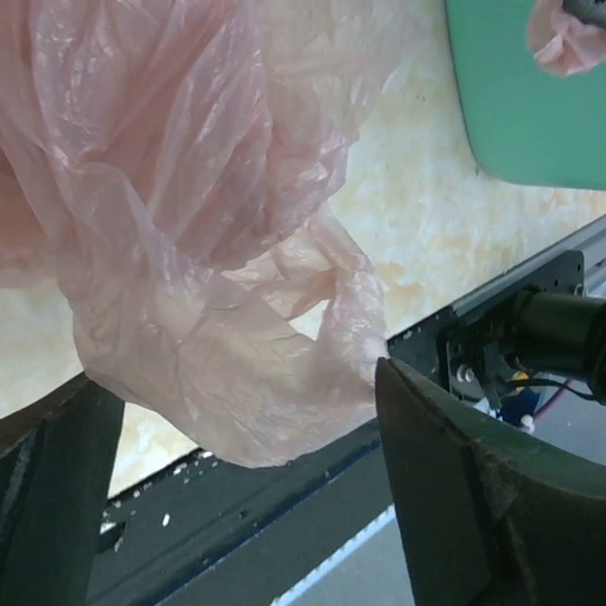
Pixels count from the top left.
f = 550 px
In this image, how far are the gripper's fingertips from the bag at (134, 215) in cm? A rough figure will do.
Answer:
Approx. 6 cm.
